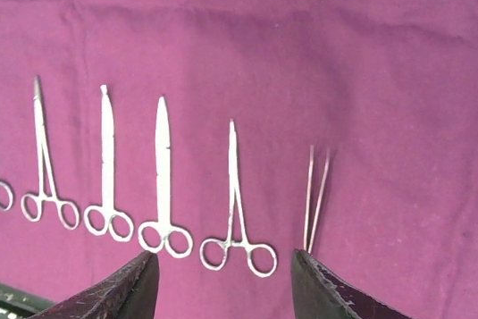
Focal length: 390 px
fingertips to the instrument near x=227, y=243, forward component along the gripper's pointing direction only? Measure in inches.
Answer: 3.9 in.
